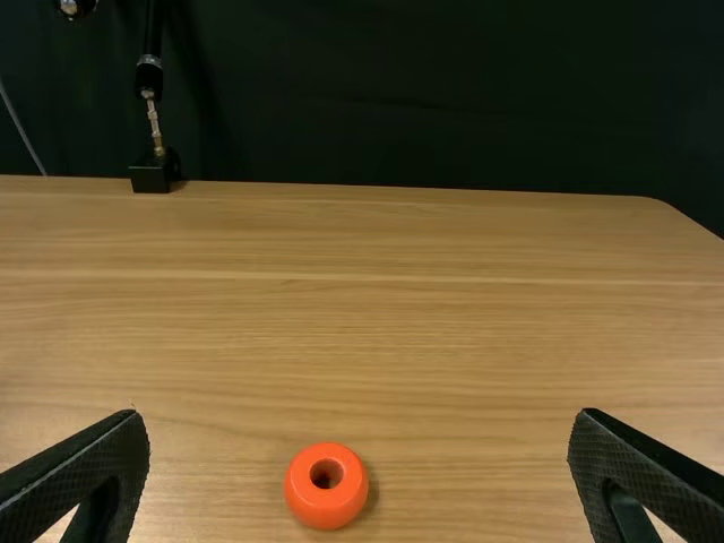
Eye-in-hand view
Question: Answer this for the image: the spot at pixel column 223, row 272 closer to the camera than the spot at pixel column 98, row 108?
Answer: yes

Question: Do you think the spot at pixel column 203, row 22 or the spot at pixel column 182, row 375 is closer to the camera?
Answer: Going with the spot at pixel column 182, row 375.

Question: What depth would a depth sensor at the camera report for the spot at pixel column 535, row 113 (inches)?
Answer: Close to 25.1 in.

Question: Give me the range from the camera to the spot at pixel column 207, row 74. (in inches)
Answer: The depth is 24.5 in.

